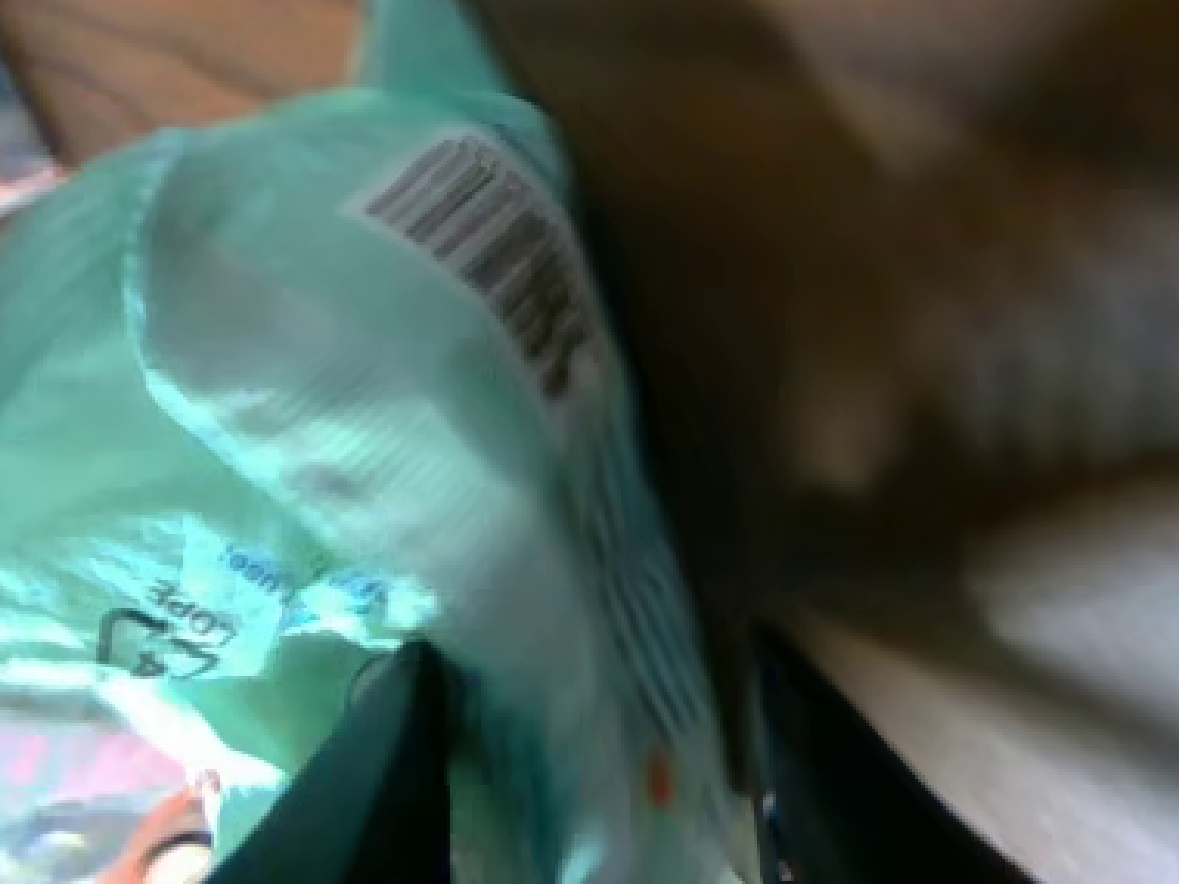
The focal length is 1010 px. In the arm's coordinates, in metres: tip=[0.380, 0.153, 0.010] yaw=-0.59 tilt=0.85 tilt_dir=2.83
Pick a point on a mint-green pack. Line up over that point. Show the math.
Mint-green pack: pixel (162, 556)
Going straight down, the gripper lands at: (603, 688)
Gap right in the picture ≈ -0.023 m
Gap up in the picture ≈ 0.022 m
Picture right, in the arm's axes = (cos(yaw), sin(yaw)) = (cos(-0.59), sin(-0.59)) = (0.831, -0.556)
Picture up, in the arm's axes = (-sin(yaw), cos(yaw)) = (0.556, 0.831)
Move = gap right × picture right + gap up × picture up = -0.023 × (0.831, -0.556) + 0.022 × (0.556, 0.831) = (-0.007, 0.031) m
Target = tip + move = (0.380, 0.153) + (-0.007, 0.031) = (0.373, 0.184) m
Distance to move = √((-0.007)² + 0.031²) = 0.032 m
Lined up before moving (within 0.02 m)? 0.032 ≥ 0.02, so no
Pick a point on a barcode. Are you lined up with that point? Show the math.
Barcode: pixel (460, 206)
Going straight down, the gripper lands at: (603, 688)
Gap right in the picture ≈ -0.020 m
Gap up in the picture ≈ 0.044 m
Picture right, in the arm's axes = (cos(yaw), sin(yaw)) = (cos(-0.59), sin(-0.59)) = (0.831, -0.556)
Picture up, in the arm's axes = (-sin(yaw), cos(yaw)) = (0.556, 0.831)
Move = gap right × picture right + gap up × picture up = -0.020 × (0.831, -0.556) + 0.044 × (0.556, 0.831) = (0.008, 0.048) m
Target = tip + move = (0.380, 0.153) + (0.008, 0.048) = (0.388, 0.201) m
Distance to move = √(0.008² + 0.048²) = 0.049 m
Lined up (within 0.02 m)? 0.049 ≥ 0.02, so no
